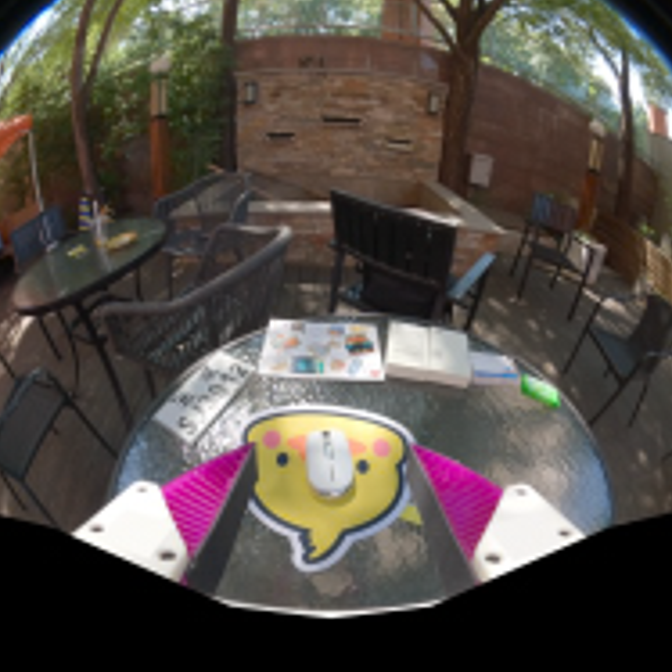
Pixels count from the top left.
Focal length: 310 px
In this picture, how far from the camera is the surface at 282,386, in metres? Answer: It's 0.490 metres away.
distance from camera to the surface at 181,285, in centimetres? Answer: I'd estimate 211.9 centimetres.
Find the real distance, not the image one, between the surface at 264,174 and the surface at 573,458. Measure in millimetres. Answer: Somewhere around 4110 millimetres.
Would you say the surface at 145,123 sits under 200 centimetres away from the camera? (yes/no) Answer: No.
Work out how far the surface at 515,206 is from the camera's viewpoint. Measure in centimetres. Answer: Roughly 394.1 centimetres.
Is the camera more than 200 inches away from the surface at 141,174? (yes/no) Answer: No.
